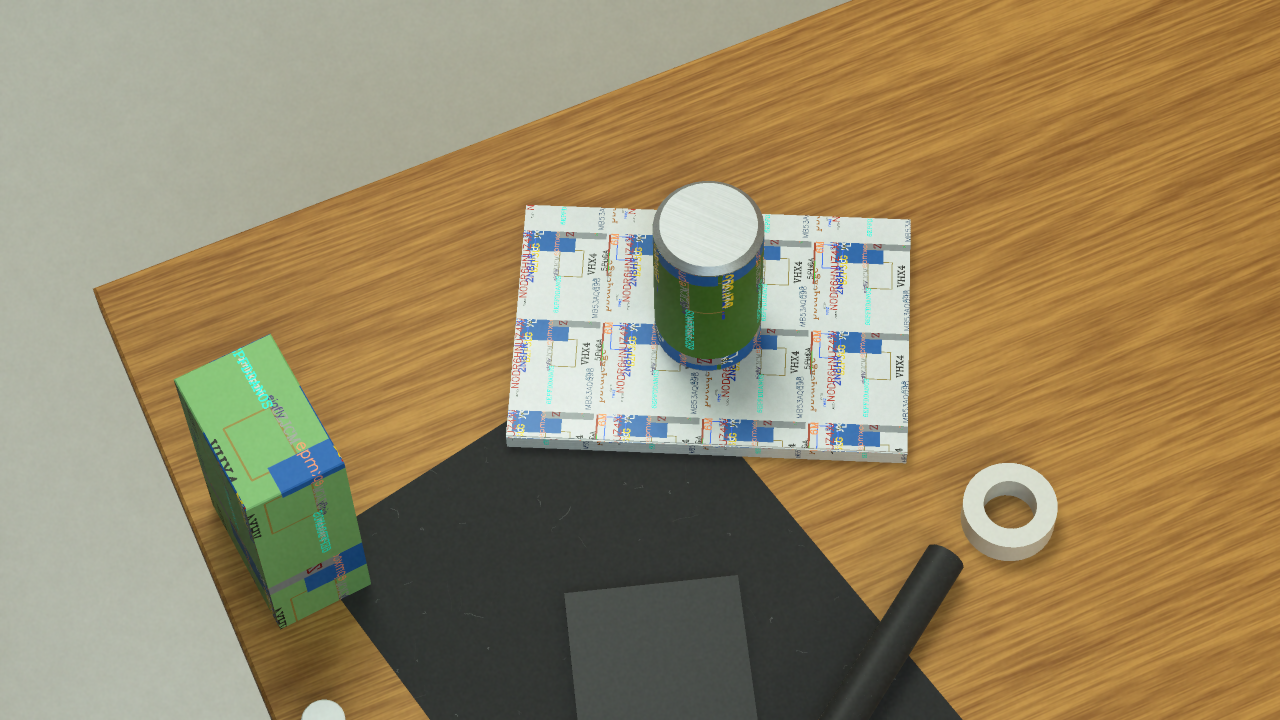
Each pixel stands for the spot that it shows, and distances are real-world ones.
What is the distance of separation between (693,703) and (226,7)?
4.491ft

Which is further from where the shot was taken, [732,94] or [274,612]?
[732,94]

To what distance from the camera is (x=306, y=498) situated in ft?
5.506

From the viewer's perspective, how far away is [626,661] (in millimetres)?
1773

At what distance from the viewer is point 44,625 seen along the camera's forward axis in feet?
8.587

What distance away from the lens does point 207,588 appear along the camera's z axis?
2632mm

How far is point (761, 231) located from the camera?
1768 mm

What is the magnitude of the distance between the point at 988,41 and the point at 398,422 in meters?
0.474

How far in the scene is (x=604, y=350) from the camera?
1868 millimetres

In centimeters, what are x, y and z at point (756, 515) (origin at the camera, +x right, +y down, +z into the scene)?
(7.1, 9.4, 182.5)

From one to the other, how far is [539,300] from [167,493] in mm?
883

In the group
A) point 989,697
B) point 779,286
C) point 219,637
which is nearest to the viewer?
point 989,697

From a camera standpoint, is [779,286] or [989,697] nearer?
[989,697]

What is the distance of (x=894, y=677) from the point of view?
1756mm

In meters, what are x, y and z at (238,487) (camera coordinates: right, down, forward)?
(-0.221, 0.070, 1.661)

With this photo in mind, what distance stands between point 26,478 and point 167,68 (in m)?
0.452

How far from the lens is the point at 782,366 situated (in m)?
1.860
